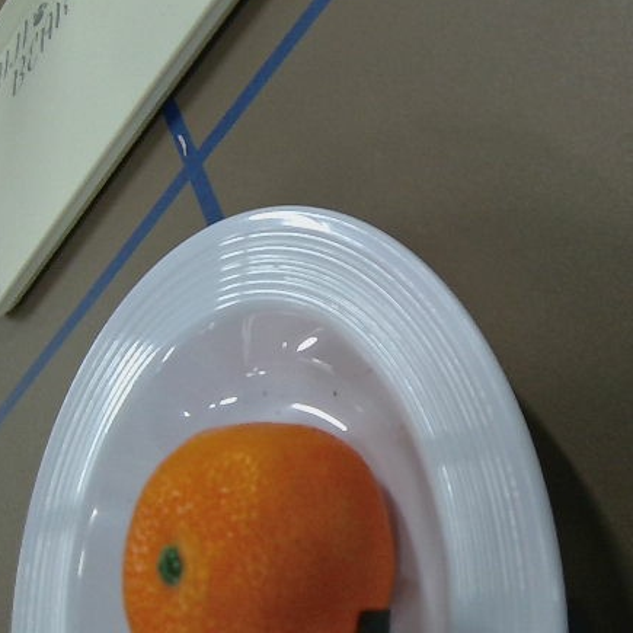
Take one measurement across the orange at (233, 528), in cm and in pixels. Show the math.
Actual size ≈ 6.1 cm
Opposite edges: (130, 528), (390, 528)
Apparent size = 390 - 130 = 260 px
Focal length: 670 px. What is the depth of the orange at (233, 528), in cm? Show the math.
Depth = focal length · actual size / apparent size = 670 · 6.1 / 260 = 15.7 cm
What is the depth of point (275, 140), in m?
0.279
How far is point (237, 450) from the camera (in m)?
0.158
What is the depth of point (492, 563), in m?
0.141
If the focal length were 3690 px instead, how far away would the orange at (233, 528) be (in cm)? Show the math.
Depth = focal length · actual size / apparent size = 3690 · 6.1 / 260 = 86.6 cm
